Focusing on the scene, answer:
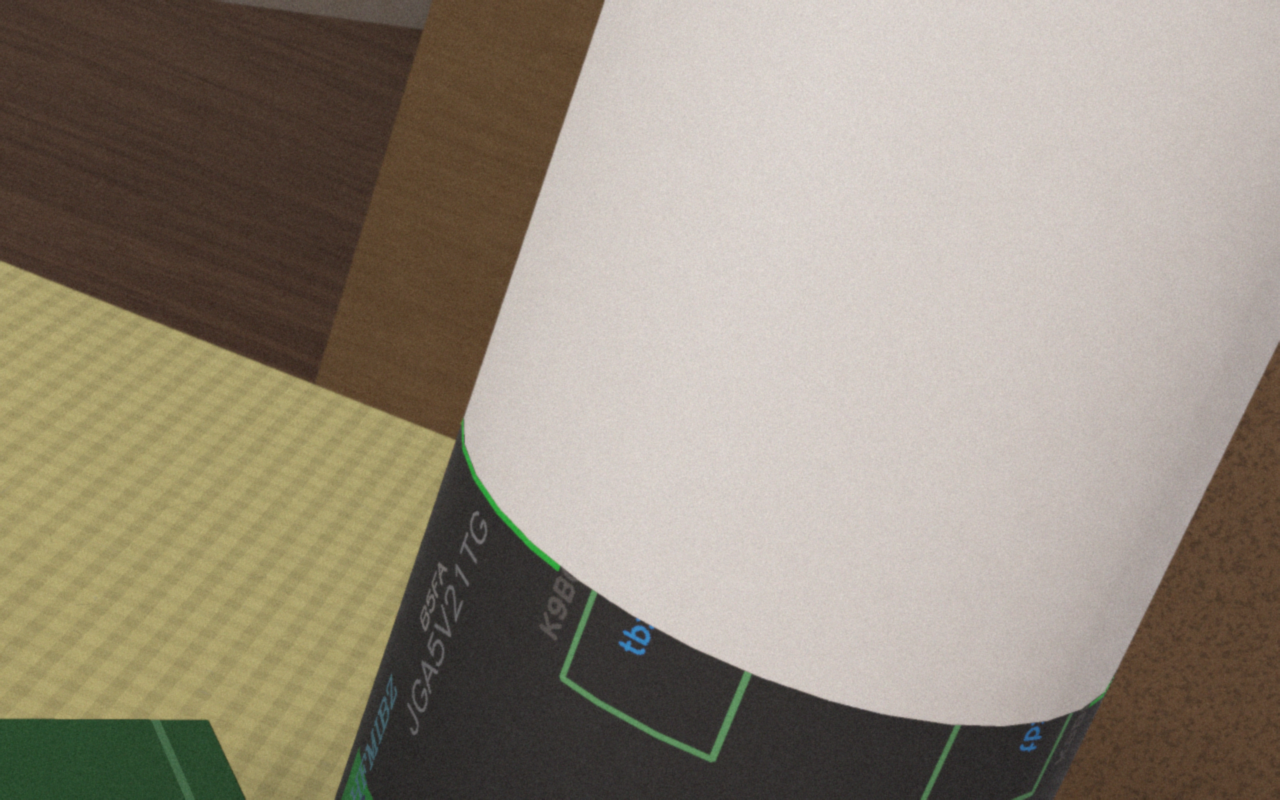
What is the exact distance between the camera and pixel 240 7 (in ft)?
12.450

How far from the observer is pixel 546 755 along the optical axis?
23.8 centimetres

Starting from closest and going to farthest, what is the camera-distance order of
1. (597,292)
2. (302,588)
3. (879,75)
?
(879,75) < (597,292) < (302,588)

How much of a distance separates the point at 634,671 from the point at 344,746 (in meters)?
0.250

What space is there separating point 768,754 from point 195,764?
4.12 inches

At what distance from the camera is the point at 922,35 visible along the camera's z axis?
0.662 feet

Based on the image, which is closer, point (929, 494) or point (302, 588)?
point (929, 494)

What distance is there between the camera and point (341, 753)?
465 mm

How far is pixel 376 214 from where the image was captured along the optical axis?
6.065 feet

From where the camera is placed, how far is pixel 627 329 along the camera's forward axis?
225 millimetres

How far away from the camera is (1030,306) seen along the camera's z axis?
0.210 metres

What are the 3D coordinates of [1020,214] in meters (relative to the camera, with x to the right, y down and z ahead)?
(0.037, -0.018, 0.206)

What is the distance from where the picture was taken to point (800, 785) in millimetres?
231

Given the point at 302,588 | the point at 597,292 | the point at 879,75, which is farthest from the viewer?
the point at 302,588

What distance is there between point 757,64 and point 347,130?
3204mm

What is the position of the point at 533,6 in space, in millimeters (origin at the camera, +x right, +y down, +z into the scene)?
(-90, -331, 1764)

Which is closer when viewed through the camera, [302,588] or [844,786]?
[844,786]

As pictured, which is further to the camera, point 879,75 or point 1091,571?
point 1091,571

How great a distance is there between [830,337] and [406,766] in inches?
3.23

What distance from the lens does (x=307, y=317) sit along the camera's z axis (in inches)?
103.00

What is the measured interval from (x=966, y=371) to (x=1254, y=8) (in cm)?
4.5

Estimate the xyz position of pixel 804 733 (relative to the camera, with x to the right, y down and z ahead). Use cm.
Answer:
(1.8, 3.6, 22.8)

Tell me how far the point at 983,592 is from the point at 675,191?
5.4cm
